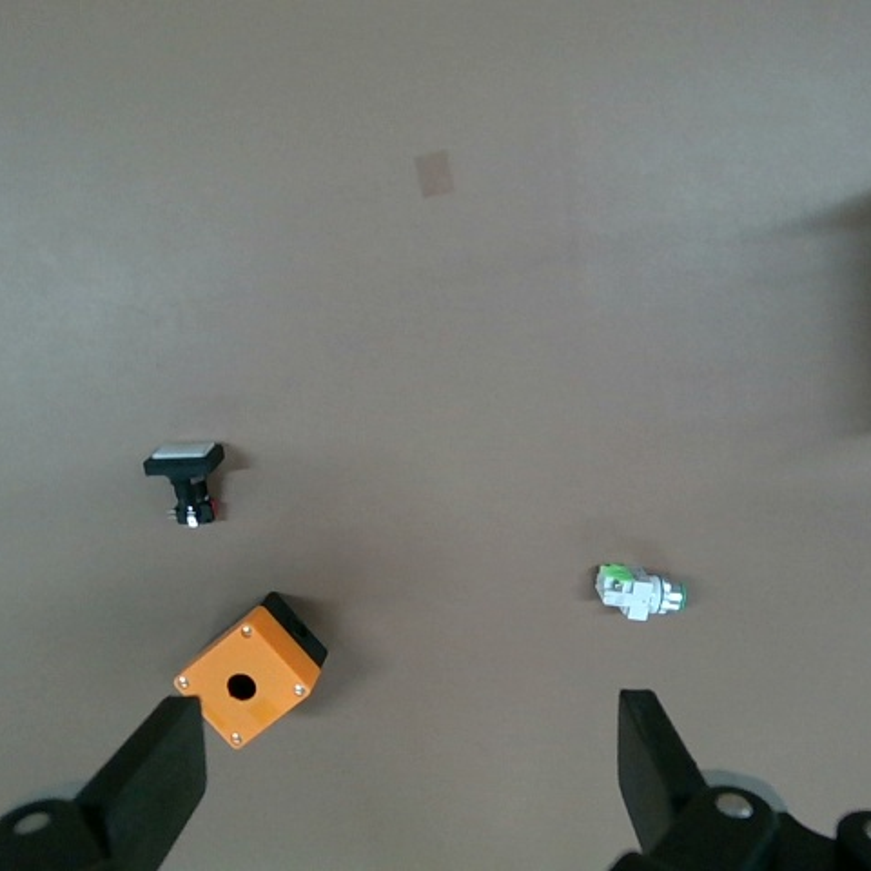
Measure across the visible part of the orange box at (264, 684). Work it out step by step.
Actual size ≈ 7.3 cm
Edges: (223, 636), (288, 711)
Apparent size = √((288 - 223)² + (711 - 636)²) = 99 px
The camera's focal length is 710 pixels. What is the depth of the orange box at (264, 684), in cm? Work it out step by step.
Depth = focal length × actual size / apparent size = 710 × 7.3 / 99 = 52.4 cm
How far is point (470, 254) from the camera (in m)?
0.513
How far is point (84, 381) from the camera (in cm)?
53.8
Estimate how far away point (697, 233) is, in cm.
50.6
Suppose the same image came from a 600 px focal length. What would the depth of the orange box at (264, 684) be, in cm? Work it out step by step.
Depth = focal length × actual size / apparent size = 600 × 7.3 / 99 = 44.2 cm
